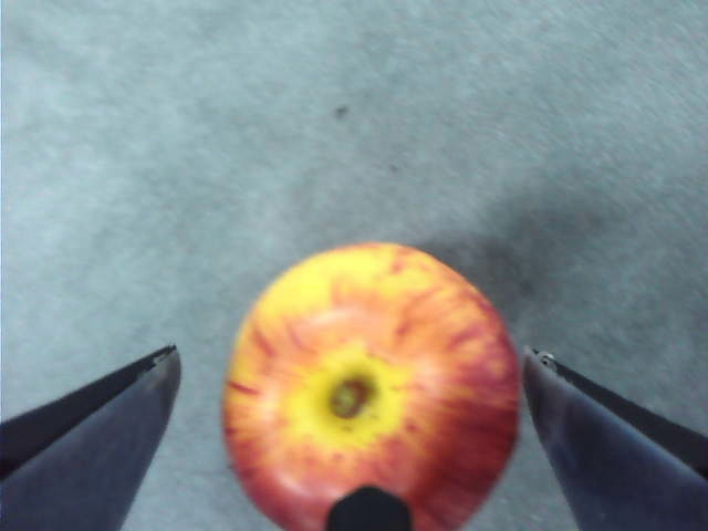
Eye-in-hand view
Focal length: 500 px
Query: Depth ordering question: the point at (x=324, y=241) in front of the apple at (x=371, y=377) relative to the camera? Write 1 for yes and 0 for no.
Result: 0
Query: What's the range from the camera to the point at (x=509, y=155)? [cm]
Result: 16.5 centimeters
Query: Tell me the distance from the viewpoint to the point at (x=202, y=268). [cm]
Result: 16.6 centimeters
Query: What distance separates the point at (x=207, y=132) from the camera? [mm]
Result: 171 millimeters
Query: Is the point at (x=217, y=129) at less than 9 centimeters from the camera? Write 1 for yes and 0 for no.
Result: 0
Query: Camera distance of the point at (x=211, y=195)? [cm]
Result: 16.9 centimeters
